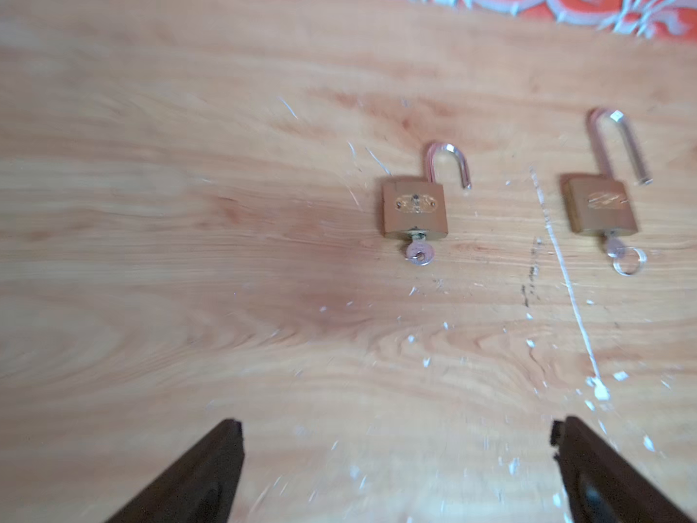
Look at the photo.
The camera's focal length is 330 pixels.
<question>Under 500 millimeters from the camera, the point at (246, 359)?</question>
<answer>yes</answer>
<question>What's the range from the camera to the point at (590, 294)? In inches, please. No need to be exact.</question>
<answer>9 inches</answer>
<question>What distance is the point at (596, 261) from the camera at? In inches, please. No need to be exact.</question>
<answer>10 inches</answer>
